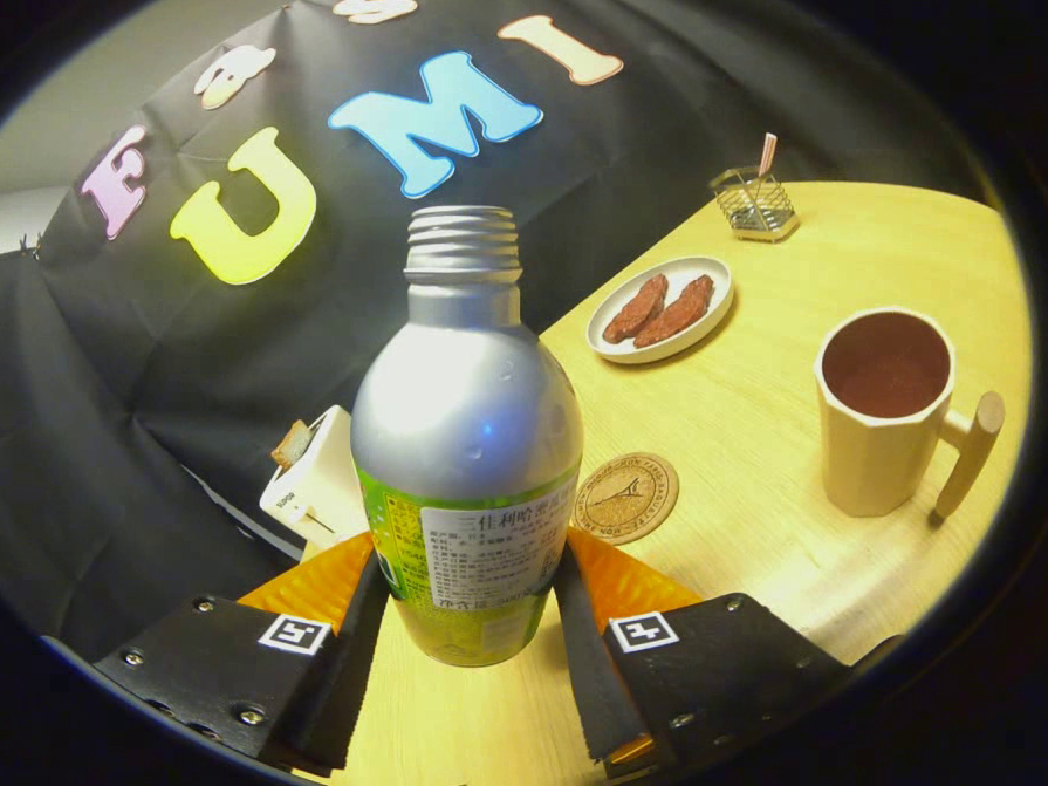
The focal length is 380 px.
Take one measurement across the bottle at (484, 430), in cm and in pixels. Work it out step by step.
Real span ≈ 5.6 cm
Edges: (355, 460), (577, 409)
Span in pixels = √((577 - 355)² + (460 - 409)²) = 228 px
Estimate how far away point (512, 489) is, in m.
0.082
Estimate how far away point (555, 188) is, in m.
0.626
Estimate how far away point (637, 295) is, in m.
0.490
